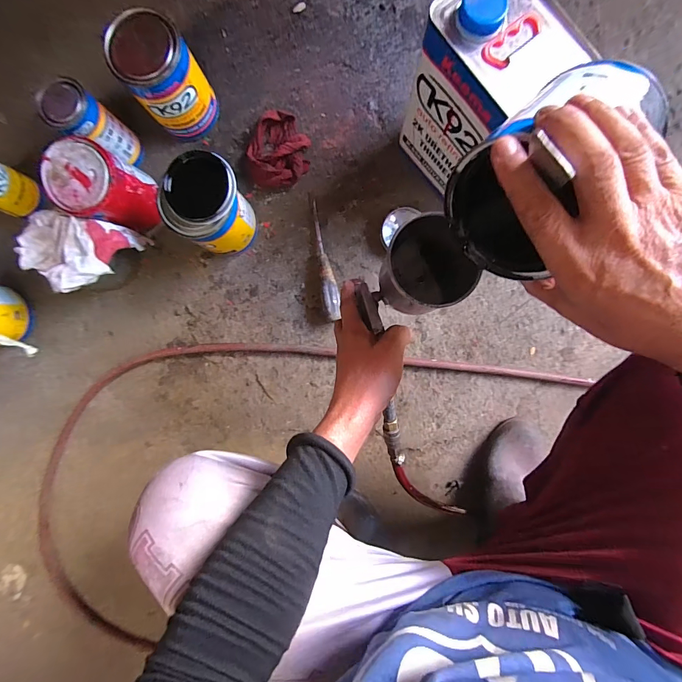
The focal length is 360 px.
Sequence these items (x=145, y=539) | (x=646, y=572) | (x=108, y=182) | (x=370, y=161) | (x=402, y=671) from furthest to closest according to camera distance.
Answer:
(x=370, y=161), (x=108, y=182), (x=646, y=572), (x=145, y=539), (x=402, y=671)

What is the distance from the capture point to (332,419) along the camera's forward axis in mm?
302

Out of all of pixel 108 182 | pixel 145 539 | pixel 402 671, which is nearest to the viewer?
pixel 402 671

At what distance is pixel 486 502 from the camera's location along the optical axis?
581mm

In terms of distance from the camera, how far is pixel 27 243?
0.52 metres

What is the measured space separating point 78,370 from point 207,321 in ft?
0.91

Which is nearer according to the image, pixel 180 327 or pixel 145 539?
pixel 145 539

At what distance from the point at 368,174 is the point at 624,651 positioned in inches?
25.08

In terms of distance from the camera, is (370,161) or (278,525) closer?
(278,525)

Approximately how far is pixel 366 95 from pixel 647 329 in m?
0.59

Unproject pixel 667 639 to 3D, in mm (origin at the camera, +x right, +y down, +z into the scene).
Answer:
(287, 263, 315)

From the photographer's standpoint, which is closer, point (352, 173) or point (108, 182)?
point (108, 182)

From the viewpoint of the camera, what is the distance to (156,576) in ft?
0.97

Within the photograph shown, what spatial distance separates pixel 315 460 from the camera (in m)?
0.29

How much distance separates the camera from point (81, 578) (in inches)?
26.12

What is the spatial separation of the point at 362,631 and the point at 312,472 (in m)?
0.17

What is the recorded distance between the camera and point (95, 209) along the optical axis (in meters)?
0.51

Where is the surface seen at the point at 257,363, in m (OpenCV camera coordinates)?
(-0.147, 0.039, 0.633)

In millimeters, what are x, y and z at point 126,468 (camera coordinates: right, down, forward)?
(-406, 242, 678)

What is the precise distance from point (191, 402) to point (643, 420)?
633mm

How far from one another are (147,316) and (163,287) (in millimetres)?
60

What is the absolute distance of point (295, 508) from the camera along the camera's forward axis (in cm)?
27.5

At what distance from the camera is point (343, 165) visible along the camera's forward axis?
23.99 inches
